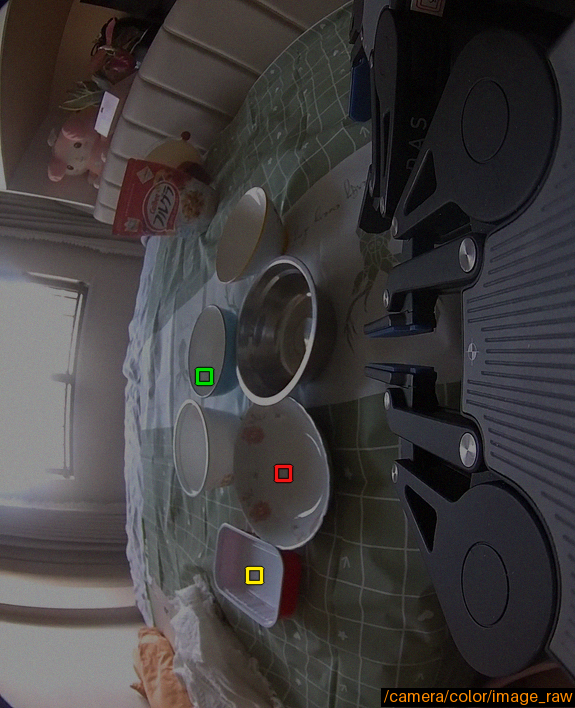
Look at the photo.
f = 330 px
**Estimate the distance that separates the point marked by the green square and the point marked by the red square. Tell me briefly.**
Estimated: 214 millimetres.

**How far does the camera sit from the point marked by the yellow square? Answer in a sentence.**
It's 407 millimetres away.

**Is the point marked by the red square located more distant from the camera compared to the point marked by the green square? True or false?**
False

